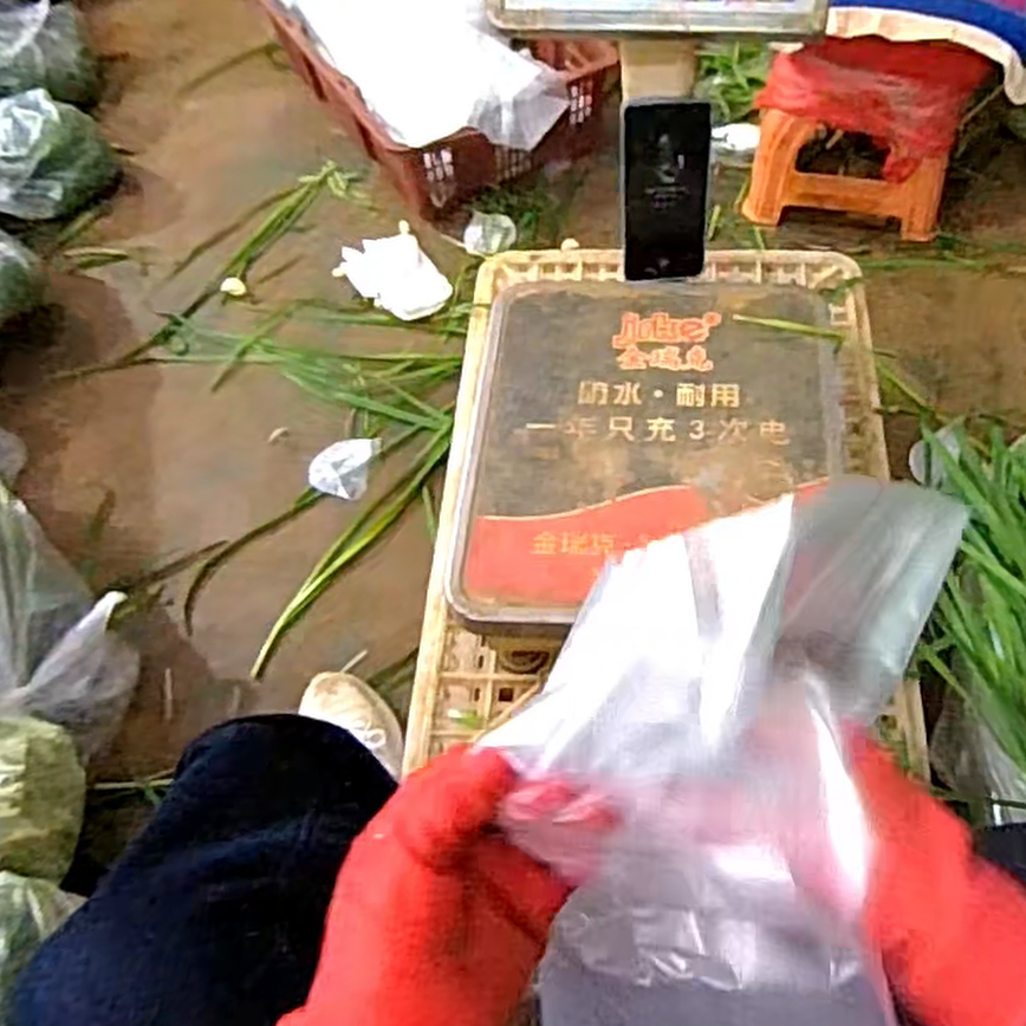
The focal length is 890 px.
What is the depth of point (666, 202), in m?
0.787
